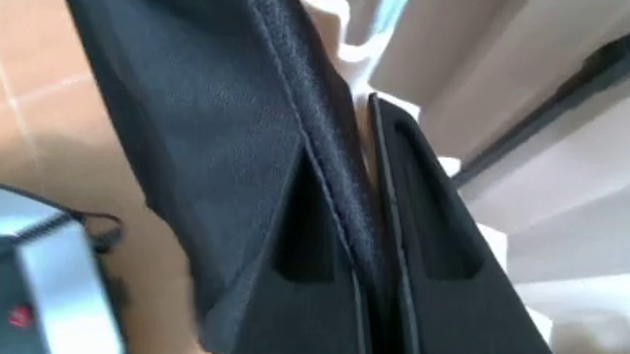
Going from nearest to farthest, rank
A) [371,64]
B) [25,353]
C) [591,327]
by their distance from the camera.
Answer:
[25,353] → [591,327] → [371,64]

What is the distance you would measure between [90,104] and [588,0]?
1001 millimetres

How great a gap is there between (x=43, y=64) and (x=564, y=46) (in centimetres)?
107.4

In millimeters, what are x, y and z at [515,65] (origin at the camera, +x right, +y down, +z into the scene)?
(319, -178, 822)

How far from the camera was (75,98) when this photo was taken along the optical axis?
1.162 meters

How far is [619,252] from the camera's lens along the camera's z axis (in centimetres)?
79.7

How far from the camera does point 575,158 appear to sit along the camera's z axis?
79.1 cm

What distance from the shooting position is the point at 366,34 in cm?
123.5

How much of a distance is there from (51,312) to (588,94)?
0.810m

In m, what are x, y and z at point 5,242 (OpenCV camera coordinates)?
(-0.494, 0.104, 0.839)

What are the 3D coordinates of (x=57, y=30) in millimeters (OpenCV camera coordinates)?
(-605, -345, 1199)

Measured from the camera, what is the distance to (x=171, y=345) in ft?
3.485

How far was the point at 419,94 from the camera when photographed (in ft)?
3.891

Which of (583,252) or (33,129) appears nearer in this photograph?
(583,252)

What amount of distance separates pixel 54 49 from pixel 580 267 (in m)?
1.178

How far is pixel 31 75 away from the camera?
3.807 ft

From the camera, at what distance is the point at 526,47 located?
0.776 meters

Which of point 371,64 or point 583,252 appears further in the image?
point 371,64

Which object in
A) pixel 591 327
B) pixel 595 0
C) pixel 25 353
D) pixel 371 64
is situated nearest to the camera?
pixel 595 0

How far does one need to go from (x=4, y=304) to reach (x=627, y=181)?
980mm

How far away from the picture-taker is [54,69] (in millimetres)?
1172

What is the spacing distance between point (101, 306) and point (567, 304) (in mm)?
835
